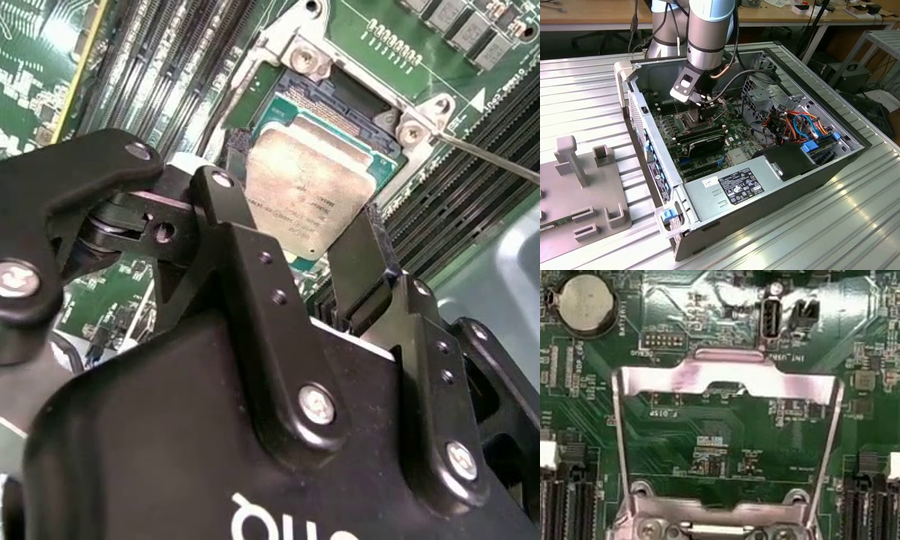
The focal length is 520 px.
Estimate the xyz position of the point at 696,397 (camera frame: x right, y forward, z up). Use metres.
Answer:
(-0.009, 0.187, 0.002)

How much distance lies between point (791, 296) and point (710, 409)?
0.050m

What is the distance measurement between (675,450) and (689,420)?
1.2 centimetres

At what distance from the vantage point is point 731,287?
0.634 ft

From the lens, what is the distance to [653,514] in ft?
0.579

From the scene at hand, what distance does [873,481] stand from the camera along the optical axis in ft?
0.583

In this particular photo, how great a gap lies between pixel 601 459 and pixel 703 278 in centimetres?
7.5

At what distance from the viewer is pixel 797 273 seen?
19.4cm

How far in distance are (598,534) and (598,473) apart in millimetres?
22

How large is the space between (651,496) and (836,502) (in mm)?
65

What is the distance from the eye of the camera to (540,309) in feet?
0.629

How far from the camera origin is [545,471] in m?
0.178

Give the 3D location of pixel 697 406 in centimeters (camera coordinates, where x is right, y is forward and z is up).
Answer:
(-0.8, 18.7, -0.1)

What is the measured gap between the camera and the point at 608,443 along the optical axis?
0.186 m

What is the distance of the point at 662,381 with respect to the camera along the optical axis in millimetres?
140

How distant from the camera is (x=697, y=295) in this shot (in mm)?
193

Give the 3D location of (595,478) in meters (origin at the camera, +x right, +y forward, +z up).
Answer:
(-0.044, 0.182, -0.026)
